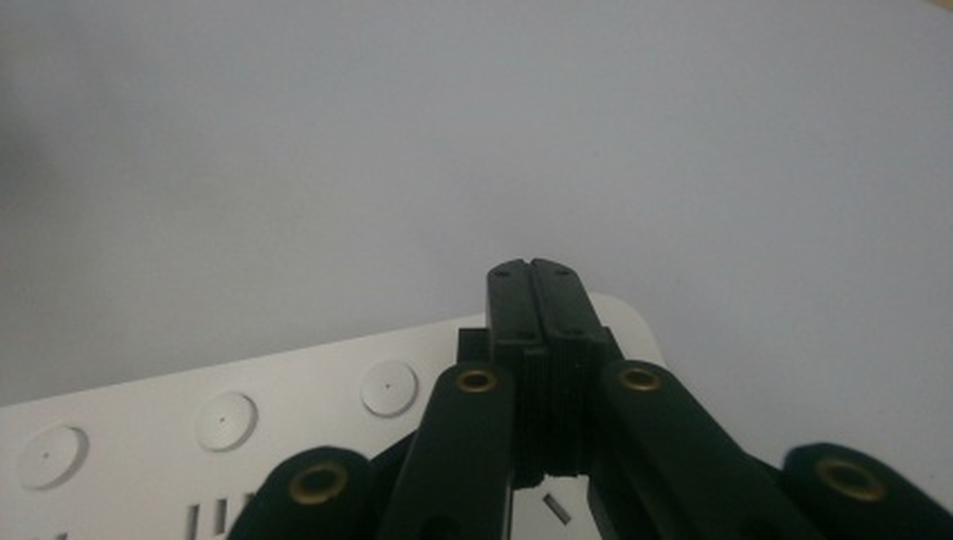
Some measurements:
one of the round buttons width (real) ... 0.6 inches.
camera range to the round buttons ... 5.0 inches.
